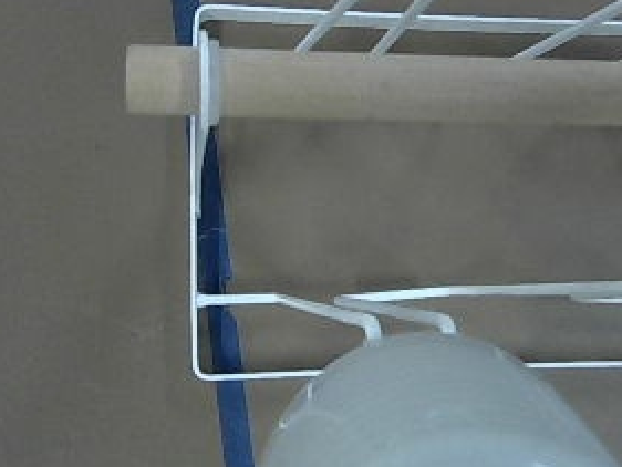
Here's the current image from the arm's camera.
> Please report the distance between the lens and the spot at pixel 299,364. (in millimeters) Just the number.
368
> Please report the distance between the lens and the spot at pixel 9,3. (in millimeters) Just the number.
372
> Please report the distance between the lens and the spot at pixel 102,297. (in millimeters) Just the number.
365
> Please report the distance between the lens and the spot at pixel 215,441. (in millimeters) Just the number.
363
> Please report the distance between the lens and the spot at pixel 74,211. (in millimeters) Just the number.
367
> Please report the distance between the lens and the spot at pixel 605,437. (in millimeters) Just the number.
376
